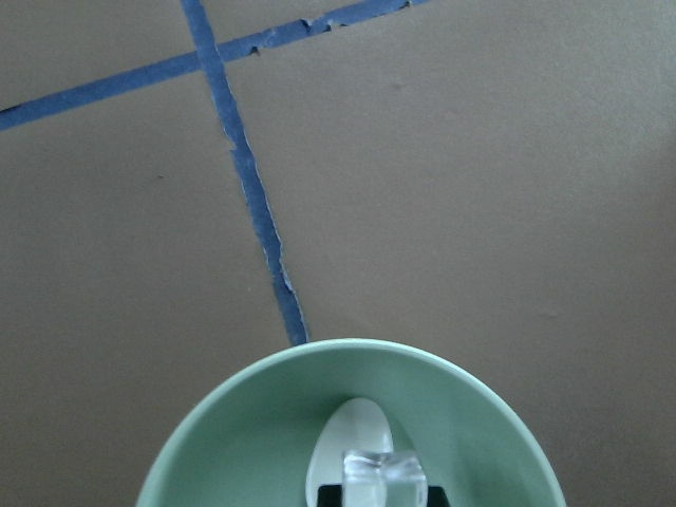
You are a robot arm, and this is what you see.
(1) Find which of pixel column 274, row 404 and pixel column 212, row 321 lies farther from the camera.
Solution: pixel column 212, row 321
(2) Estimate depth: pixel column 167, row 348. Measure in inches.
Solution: 8.2 inches
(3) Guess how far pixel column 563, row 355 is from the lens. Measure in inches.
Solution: 8.4 inches
